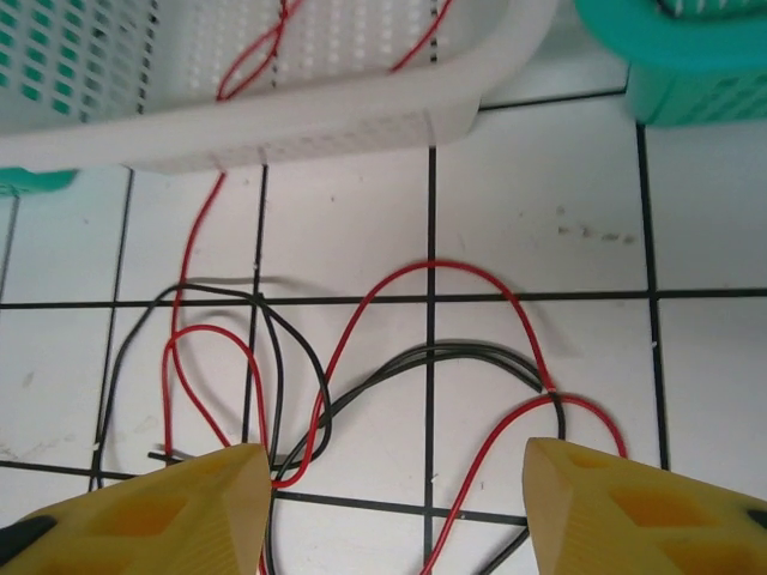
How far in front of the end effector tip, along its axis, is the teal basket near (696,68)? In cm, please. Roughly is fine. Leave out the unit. 7
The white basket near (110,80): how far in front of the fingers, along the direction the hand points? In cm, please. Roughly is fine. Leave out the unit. 23
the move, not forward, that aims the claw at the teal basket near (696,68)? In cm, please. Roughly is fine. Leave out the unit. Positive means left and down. (-8, -7)
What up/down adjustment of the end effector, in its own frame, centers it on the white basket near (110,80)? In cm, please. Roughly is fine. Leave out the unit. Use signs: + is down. -6
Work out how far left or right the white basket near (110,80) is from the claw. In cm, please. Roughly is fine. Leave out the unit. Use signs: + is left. 16
